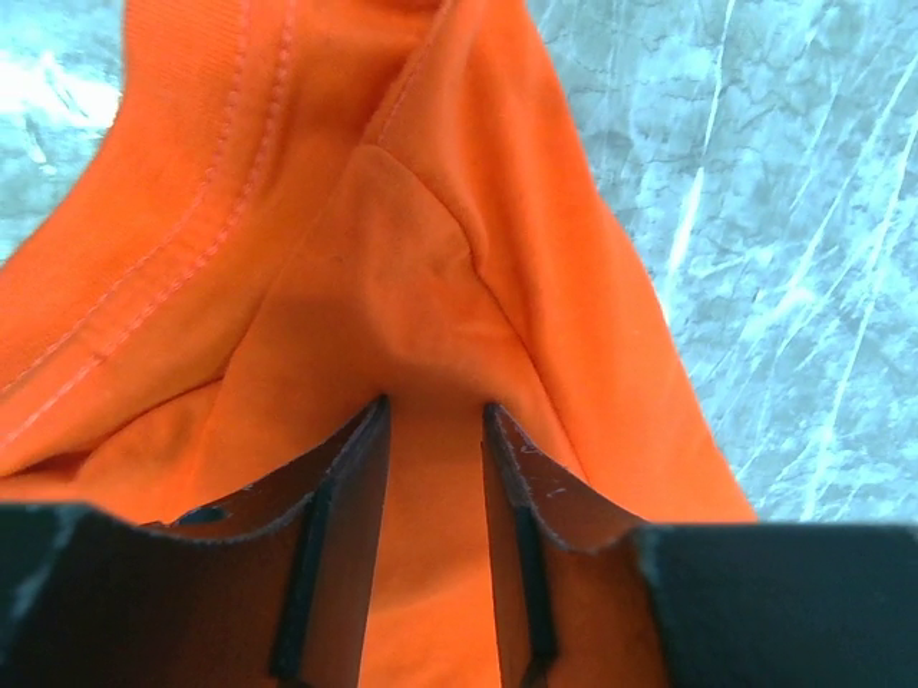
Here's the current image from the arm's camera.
Quick check: fingertips to the orange cloth at 336,207, along the approach axis, how far?
2.4 centimeters.
what sideways move puts the gripper in line with the orange cloth at 336,207?
2.2 centimeters to the left.
